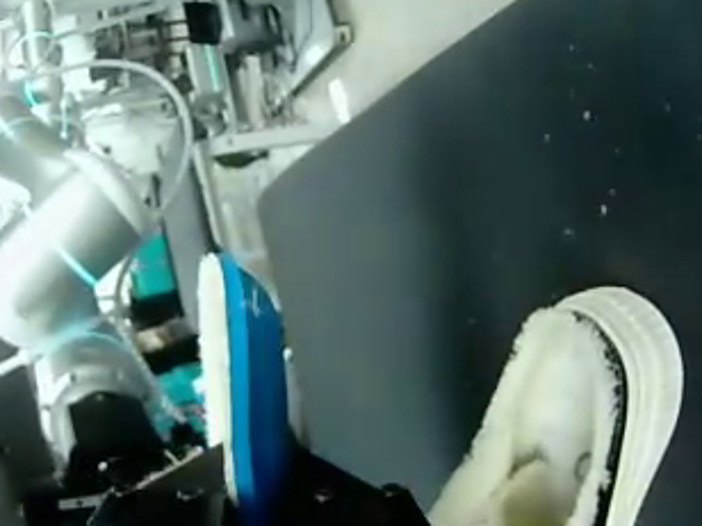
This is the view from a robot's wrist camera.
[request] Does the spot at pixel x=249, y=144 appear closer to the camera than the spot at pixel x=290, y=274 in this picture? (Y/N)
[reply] N
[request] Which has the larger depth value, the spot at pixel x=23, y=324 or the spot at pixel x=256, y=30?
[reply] the spot at pixel x=256, y=30
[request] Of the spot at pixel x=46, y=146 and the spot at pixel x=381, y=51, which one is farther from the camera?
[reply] the spot at pixel x=381, y=51
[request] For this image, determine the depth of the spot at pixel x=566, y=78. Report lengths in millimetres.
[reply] 199 mm
